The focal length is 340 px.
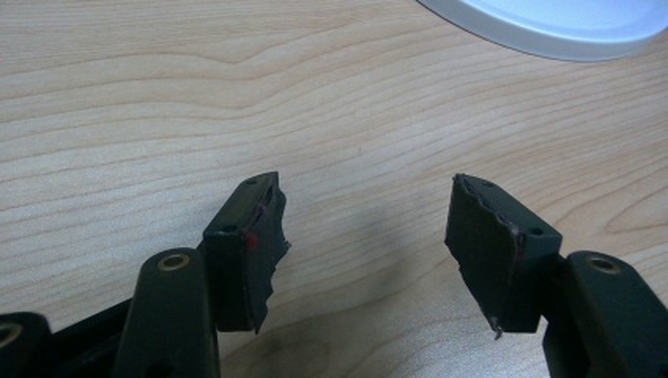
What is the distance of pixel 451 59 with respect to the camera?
0.171 m

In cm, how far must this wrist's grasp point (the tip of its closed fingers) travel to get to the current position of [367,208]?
1.7

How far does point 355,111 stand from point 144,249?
0.315ft

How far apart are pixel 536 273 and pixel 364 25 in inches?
5.70

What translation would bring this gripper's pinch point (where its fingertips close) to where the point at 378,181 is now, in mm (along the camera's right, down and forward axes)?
(8, -5, 22)

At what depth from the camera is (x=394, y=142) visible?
14.3 centimetres

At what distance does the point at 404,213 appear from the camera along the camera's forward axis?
0.424ft

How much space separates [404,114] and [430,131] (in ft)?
0.046

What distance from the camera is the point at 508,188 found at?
0.141m

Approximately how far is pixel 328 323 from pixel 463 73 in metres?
0.133

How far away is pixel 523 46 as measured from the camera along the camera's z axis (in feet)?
0.586

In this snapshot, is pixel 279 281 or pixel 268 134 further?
pixel 268 134

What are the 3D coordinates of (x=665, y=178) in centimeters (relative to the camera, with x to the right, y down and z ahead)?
(15.2, -0.5, 15.6)

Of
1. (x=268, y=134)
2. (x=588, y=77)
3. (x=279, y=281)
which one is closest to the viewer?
(x=279, y=281)

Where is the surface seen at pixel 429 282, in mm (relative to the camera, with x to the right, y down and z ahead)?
(33, 32, 119)

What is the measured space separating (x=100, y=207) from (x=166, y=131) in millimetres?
35

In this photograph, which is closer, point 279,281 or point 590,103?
point 279,281

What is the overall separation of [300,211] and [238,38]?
89 mm

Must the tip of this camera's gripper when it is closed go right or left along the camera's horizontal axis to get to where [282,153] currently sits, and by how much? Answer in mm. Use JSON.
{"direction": "left", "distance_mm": 30}

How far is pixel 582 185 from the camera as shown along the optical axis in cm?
14.8

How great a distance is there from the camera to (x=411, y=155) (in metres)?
0.141

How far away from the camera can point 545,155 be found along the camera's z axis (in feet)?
0.499

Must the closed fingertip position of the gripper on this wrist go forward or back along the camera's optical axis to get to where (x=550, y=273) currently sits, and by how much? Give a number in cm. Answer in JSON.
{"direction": "back", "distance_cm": 4.1}

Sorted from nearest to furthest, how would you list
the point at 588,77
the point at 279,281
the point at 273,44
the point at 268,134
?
the point at 279,281
the point at 268,134
the point at 273,44
the point at 588,77

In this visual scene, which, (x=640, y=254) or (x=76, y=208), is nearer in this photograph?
(x=76, y=208)

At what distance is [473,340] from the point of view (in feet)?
0.368

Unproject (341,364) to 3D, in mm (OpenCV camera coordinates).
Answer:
(2, 53, 104)
